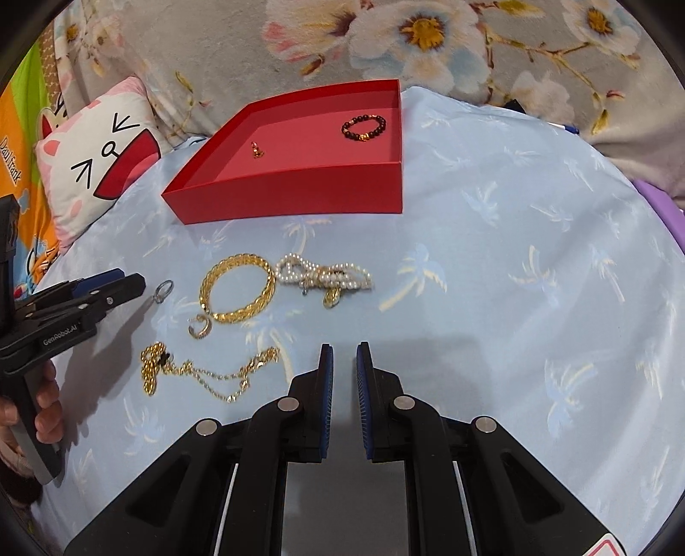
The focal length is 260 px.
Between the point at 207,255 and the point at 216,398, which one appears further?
the point at 207,255

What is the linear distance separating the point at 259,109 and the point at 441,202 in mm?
339

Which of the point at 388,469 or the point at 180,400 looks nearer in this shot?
the point at 388,469

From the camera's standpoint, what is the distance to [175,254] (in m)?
0.221

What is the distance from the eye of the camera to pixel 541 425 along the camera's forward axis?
9.1cm

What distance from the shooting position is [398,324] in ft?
0.469

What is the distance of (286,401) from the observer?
76mm

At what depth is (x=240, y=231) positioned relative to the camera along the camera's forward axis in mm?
223

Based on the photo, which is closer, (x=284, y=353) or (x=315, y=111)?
(x=284, y=353)

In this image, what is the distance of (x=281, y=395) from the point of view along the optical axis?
12.6cm

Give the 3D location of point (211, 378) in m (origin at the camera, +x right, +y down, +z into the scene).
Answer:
(-0.078, 0.053, 0.136)

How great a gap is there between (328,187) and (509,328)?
0.515 feet

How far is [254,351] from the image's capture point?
14.5cm

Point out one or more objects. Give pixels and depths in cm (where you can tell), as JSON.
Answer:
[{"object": "pearl strand", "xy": [325, 276]}, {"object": "small gold ring", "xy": [256, 149]}, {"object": "dark beaded bracelet", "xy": [364, 128]}, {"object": "small hoop earring", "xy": [201, 327]}, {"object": "red tray", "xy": [299, 192], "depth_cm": 19.8}, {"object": "gold bangle", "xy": [238, 288]}]

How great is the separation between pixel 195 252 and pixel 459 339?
8.82 inches

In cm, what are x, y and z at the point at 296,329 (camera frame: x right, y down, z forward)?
(-2.8, 2.4, 15.0)

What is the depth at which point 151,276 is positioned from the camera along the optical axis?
8.13 inches

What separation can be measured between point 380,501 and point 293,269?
15.0 cm
